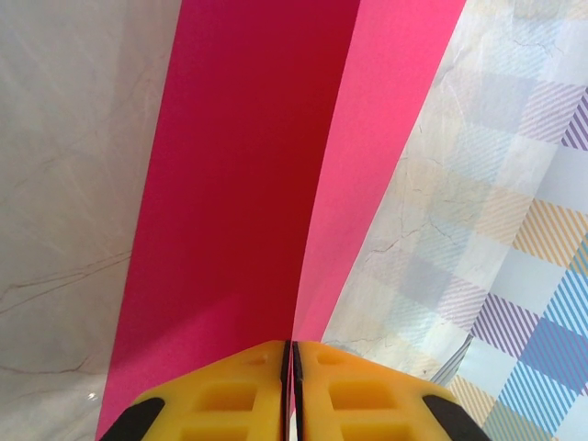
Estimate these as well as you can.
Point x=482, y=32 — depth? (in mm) 168mm.
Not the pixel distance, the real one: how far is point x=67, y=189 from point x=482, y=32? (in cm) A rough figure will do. 19cm.
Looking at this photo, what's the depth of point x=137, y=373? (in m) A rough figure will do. 0.09m.
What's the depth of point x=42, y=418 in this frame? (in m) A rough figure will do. 0.08m.
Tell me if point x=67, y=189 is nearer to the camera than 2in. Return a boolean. False
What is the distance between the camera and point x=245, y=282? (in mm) 108mm.
